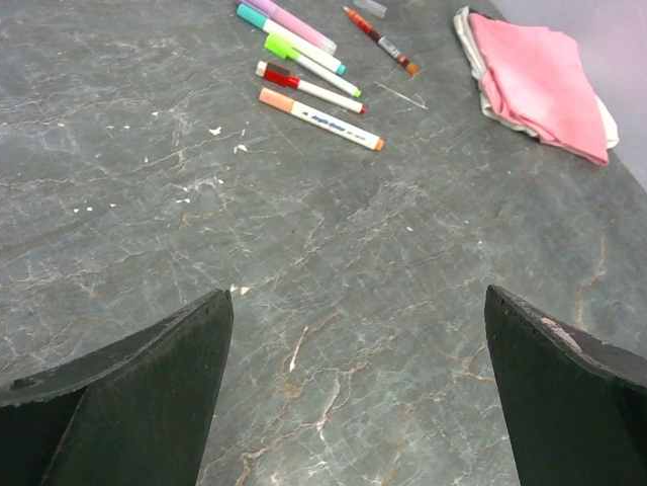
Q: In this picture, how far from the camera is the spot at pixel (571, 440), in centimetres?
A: 8
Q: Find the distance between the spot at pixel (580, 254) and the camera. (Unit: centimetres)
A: 46
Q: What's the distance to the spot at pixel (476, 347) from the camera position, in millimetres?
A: 345
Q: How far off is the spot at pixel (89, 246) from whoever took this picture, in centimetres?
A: 28
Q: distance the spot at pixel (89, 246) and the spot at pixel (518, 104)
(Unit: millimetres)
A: 488
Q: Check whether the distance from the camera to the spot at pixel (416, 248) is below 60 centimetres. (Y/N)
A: Y
